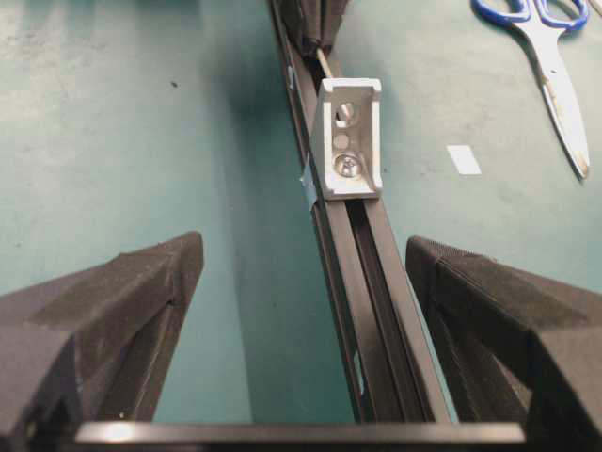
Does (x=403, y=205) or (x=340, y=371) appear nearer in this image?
(x=340, y=371)

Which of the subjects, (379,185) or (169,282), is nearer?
(169,282)

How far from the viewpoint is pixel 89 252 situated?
8.35 inches

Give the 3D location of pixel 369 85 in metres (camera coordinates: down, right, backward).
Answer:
(-0.042, 0.024, -0.186)

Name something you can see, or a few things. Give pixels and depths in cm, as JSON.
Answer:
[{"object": "block", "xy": [350, 137], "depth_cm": 20.0}, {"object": "rail", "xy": [376, 301], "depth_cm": 17.3}]

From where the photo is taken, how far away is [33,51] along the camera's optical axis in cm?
28.0

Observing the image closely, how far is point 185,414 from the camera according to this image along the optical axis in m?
0.179

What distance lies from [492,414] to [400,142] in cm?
16.3

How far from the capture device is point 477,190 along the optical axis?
254mm

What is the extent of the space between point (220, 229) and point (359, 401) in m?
0.091

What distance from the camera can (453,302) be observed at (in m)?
0.132

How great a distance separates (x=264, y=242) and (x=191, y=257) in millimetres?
71

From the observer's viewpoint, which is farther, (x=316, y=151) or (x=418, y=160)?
(x=418, y=160)

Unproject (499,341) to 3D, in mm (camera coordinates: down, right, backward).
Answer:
(22, 38, -110)

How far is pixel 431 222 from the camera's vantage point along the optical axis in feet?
0.786

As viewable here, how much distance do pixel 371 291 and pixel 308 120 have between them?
70 mm

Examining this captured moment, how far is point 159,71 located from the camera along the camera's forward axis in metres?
0.281

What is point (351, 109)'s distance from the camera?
19.5cm
